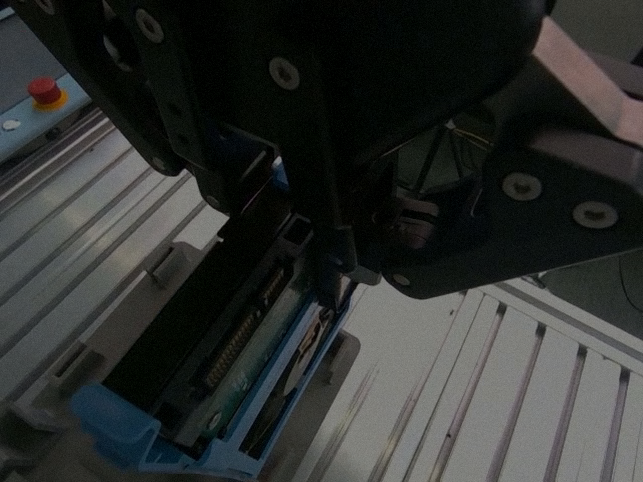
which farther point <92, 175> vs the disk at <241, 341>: point <92, 175>
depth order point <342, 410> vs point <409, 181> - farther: point <409, 181>
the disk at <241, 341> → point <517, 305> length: 35.4 cm
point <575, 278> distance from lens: 138.0 cm
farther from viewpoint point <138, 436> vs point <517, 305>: point <517, 305>
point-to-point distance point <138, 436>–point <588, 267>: 164.3 cm
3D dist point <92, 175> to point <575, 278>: 148.8 cm
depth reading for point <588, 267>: 140.5 cm
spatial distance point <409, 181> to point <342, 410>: 124.1 cm
